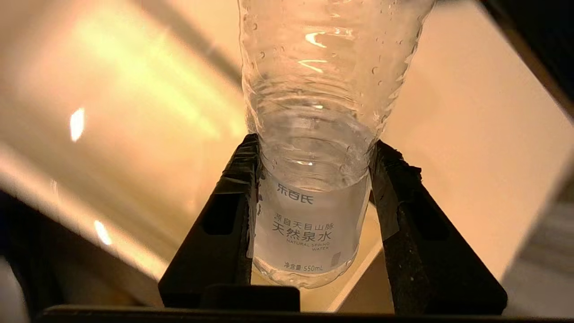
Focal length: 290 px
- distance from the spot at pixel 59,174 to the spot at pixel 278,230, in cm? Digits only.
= 28.1
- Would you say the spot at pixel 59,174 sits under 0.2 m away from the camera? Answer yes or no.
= No.
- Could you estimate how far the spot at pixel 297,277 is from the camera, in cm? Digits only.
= 14.2
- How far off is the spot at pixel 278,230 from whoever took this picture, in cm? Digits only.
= 13.3
